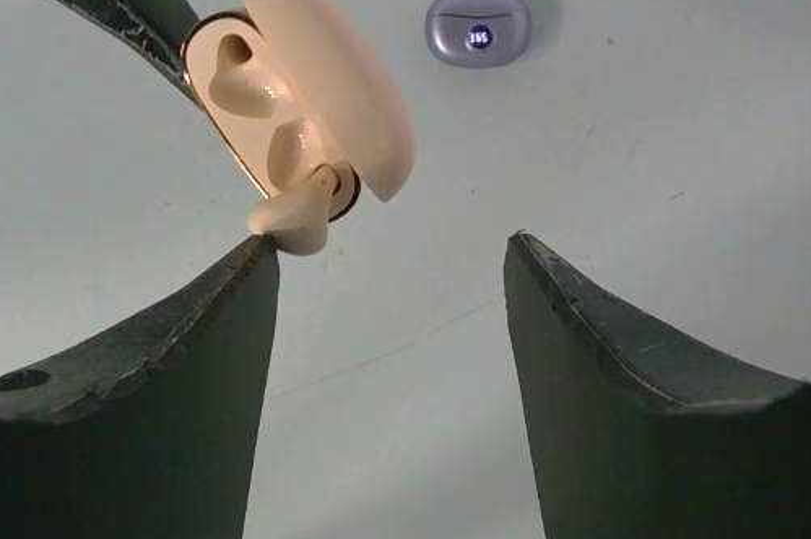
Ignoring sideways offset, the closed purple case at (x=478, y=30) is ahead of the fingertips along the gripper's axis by 24.3 centimeters.
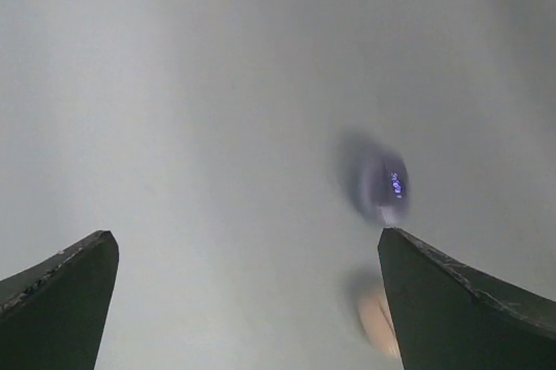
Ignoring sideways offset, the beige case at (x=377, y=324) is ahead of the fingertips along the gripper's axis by 7.4 centimeters.
